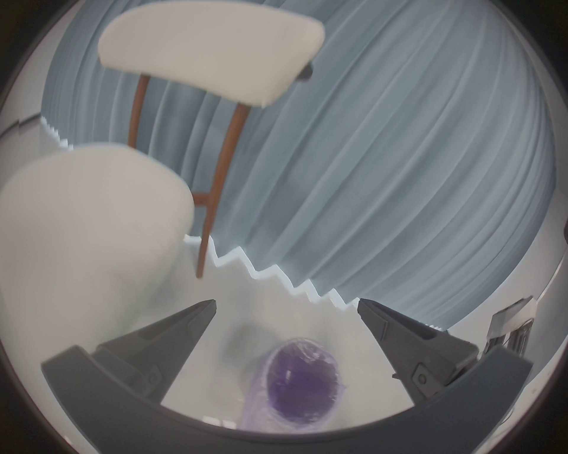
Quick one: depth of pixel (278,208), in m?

0.542 metres

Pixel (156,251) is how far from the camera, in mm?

136 millimetres

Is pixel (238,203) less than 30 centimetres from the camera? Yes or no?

no

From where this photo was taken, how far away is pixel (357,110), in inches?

13.6 inches

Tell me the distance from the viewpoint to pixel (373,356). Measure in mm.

607 millimetres

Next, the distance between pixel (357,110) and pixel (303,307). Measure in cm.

79.9 centimetres

